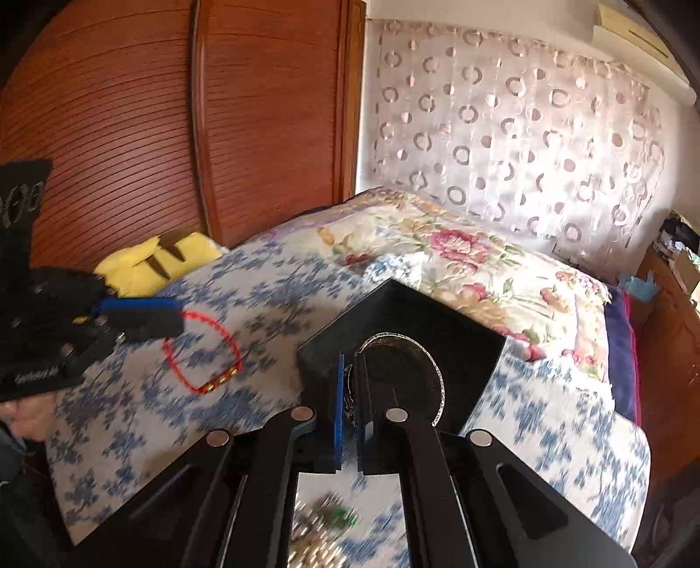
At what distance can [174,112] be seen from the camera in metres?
0.55

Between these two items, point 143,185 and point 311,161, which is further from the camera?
point 311,161

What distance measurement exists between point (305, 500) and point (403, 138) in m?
2.23

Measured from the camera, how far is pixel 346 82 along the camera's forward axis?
38.76 inches

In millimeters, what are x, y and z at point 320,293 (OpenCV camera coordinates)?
(-34, -2, 335)

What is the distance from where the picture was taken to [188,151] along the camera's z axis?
2.184 ft

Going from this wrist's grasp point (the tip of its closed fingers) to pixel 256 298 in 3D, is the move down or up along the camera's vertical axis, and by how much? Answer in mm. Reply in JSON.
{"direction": "up", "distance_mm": 32}

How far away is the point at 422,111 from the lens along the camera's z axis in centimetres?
162.0

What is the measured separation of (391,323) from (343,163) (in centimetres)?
122.2

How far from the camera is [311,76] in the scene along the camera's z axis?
0.85 metres

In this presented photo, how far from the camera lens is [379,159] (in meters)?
2.06

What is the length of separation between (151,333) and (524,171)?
2045 millimetres

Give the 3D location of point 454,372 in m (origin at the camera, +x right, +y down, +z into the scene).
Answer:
(0.100, 0.073, 0.234)

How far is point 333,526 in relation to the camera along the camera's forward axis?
0.13m

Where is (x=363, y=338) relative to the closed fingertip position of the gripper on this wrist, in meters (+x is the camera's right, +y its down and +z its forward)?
(0.013, 0.006, 0.131)

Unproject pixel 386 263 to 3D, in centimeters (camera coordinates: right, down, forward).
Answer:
(11.5, -9.4, 80.2)

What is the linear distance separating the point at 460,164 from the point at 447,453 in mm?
2065

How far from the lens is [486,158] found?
1546 millimetres

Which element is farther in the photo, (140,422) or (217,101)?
(217,101)

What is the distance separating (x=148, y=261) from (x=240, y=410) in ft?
1.76

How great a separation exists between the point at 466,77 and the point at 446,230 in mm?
1281

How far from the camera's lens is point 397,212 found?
1219 mm

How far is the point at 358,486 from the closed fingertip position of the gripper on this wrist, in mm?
111

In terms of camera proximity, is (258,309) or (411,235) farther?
(411,235)

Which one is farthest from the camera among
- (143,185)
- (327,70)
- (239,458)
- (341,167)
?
(341,167)

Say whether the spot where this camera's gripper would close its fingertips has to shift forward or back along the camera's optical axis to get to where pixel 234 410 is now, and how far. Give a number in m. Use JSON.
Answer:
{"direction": "forward", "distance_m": 0.078}

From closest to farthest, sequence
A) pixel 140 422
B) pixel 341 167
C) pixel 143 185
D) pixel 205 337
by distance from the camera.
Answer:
pixel 140 422
pixel 205 337
pixel 143 185
pixel 341 167
